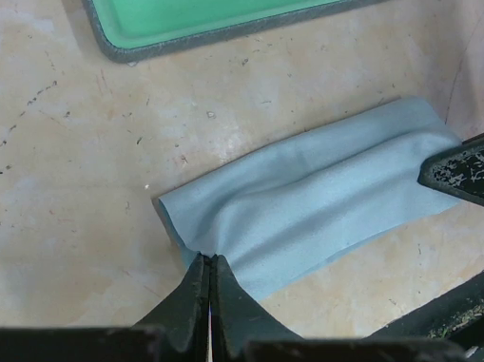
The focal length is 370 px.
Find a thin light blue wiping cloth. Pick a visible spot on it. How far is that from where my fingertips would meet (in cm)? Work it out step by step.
Where the fingertips would meet: pixel (211, 265), depth ≈ 14.9 cm
Thin light blue wiping cloth: pixel (285, 209), depth ≈ 15.8 cm
Forward = object depth - fingertip depth = 15.8 - 14.9 = 0.9 cm
Right of the fingertips ≈ 3.2 cm
Down from the fingertips ≈ -2.2 cm
Total distance = √(forward² + right² + down²) = √(0.9² + 3.2² + (-2.2)²) = 4.0 cm
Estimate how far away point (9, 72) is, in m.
0.134
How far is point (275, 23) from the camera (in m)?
0.164
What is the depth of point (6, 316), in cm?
14.0
